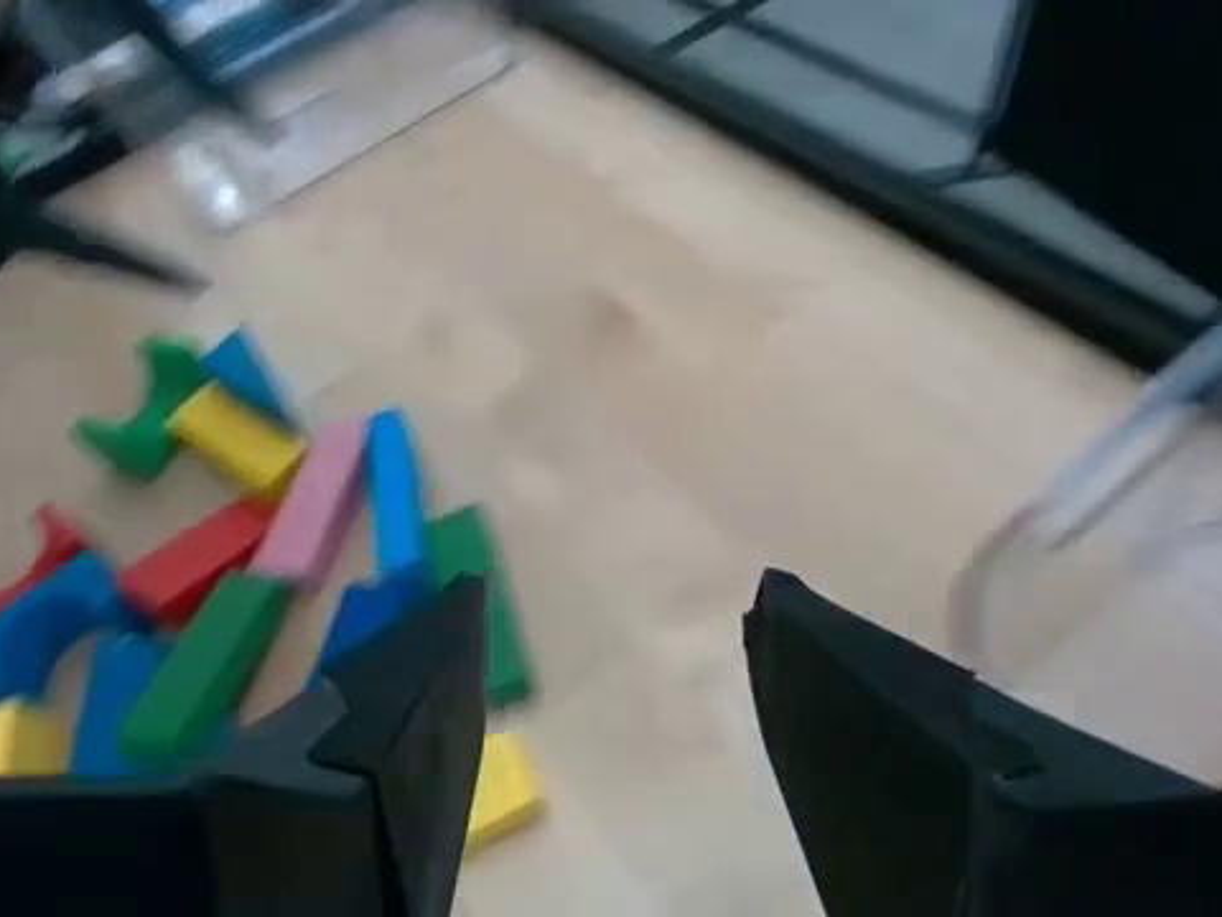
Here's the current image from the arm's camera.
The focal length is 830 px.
Prompt: The small yellow block at x=507, y=806 is where the green block at x=184, y=704 has to end up. Which way does it move, left or right?
Response: right

Prompt: For the pink block at x=294, y=559, the stationary target, which direction must the small yellow block at x=507, y=806 be moved horizontally in the image?
Response: left

Prompt: If someone slid the green block at x=184, y=704 over to the pink block at x=294, y=559, would it travel up or down in the frame?
Response: up

Prompt: In the image, should the pink block at x=294, y=559 move up or down to reach the small yellow block at x=507, y=806?
Response: down

Prompt: Does the green block at x=184, y=704 span more than 1 cm in width? Yes or no?
Response: yes

